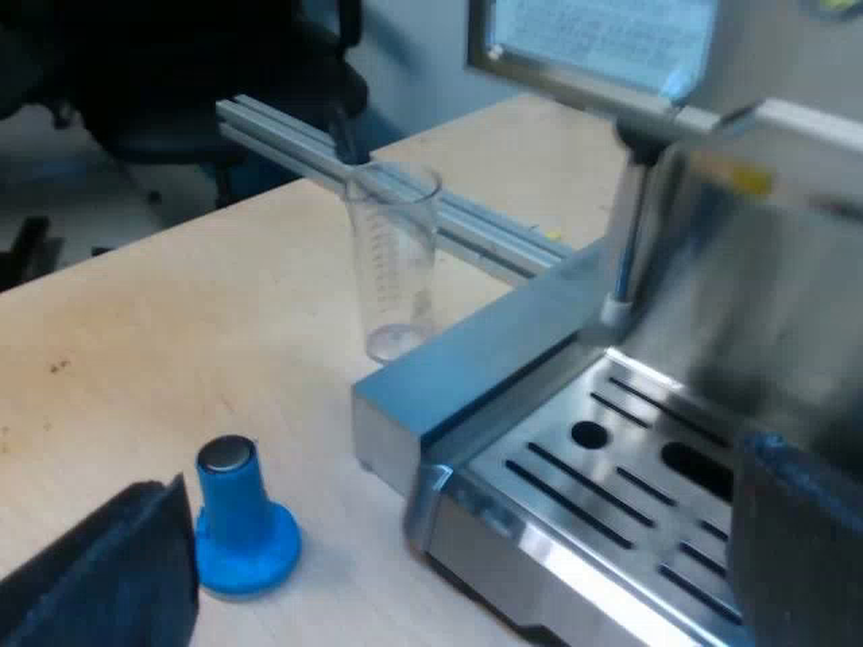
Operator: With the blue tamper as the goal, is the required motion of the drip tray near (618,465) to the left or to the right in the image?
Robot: left
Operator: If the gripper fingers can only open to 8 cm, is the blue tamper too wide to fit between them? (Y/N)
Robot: N
